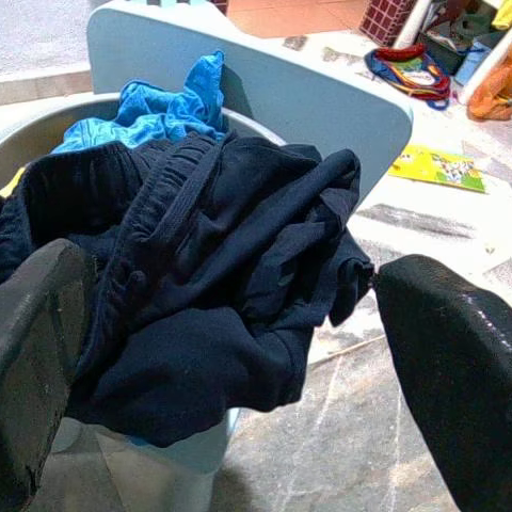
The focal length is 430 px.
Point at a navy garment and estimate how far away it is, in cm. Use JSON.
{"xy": [225, 251], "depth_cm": 27.9}
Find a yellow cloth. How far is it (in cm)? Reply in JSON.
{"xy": [507, 16], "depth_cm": 134.2}
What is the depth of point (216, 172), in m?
0.288
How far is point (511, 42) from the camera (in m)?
1.363
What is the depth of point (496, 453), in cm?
6.5
